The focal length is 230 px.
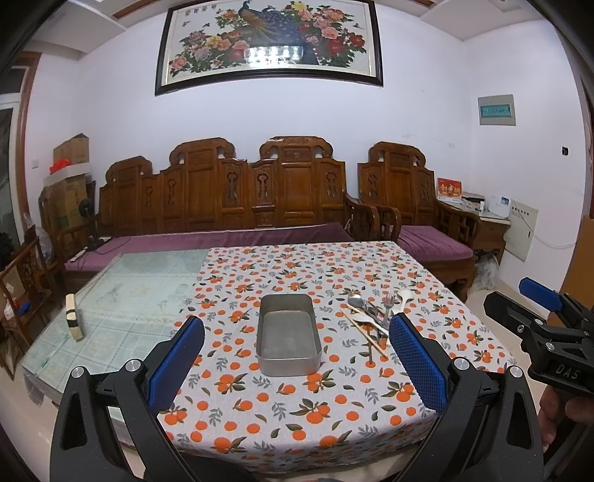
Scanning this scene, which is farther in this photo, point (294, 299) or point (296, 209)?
point (296, 209)

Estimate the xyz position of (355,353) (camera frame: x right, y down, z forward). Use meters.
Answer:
(0.125, 0.215, 0.441)

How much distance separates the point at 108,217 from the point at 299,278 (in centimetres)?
184.0

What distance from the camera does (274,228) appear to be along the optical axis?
1.544 metres

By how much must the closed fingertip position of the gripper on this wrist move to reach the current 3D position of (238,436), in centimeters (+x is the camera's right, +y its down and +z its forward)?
(-9.2, 25.9, 13.5)

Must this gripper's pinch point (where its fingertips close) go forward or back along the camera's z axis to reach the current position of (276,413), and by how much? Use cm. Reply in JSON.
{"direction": "forward", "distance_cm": 18.5}

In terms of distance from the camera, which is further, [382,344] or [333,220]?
[333,220]

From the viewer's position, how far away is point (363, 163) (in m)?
1.579

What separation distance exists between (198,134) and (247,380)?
1.679 meters

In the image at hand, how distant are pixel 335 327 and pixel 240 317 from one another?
23.7 centimetres

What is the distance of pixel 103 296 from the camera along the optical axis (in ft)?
1.933

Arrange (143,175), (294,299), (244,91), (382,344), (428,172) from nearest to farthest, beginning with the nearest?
(382,344)
(294,299)
(244,91)
(143,175)
(428,172)

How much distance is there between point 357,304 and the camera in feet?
1.925

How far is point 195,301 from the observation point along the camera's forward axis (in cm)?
60.6

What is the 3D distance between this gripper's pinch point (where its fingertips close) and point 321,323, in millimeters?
432

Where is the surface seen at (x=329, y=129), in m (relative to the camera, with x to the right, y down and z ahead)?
(0.240, -0.905, 1.504)

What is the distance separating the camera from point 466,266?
117.4 centimetres

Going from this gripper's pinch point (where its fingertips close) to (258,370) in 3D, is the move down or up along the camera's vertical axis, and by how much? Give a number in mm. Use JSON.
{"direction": "down", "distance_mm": 199}

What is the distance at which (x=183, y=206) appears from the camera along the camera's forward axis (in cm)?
153.2

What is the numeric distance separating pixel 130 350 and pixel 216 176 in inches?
54.05

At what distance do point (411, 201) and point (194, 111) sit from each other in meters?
1.842

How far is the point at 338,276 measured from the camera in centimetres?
74.3

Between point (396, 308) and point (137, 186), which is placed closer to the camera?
point (396, 308)

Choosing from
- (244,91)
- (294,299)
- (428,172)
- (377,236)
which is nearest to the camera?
(294,299)

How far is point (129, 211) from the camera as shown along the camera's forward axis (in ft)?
4.894

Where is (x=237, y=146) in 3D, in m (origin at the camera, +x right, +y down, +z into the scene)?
(-0.433, -0.776, 1.504)

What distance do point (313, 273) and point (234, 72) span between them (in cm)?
159.2
